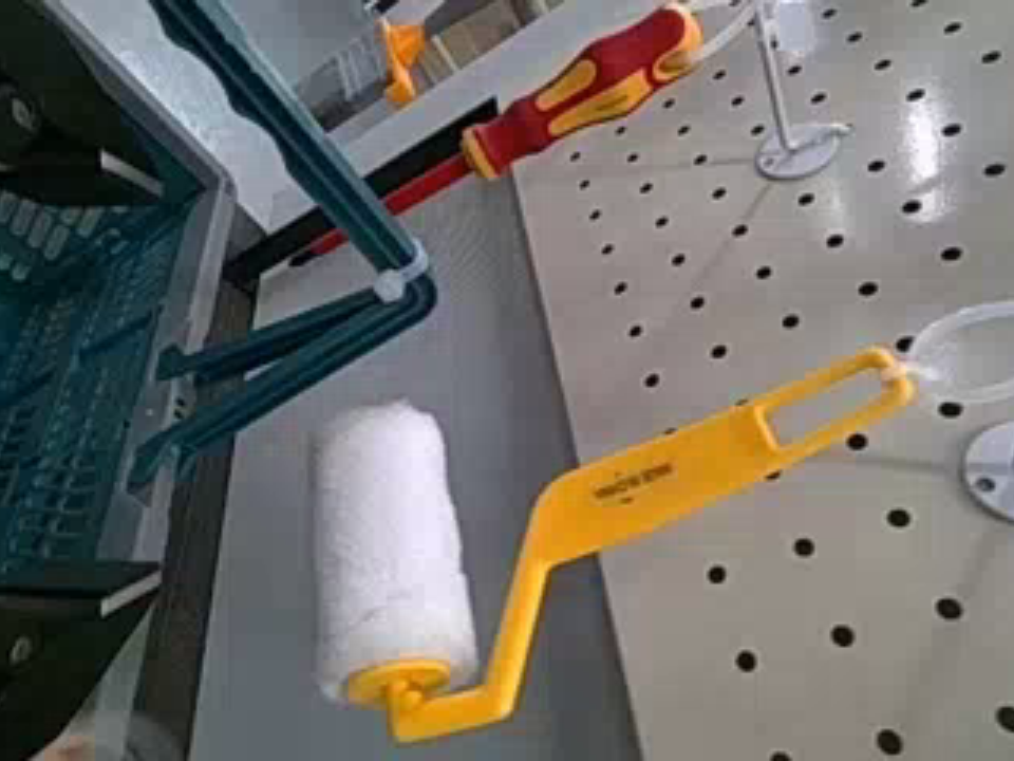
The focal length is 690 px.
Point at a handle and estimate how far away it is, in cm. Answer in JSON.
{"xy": [638, 58], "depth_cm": 26.2}
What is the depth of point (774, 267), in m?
0.284
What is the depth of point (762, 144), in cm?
32.5
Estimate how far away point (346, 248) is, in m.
0.551
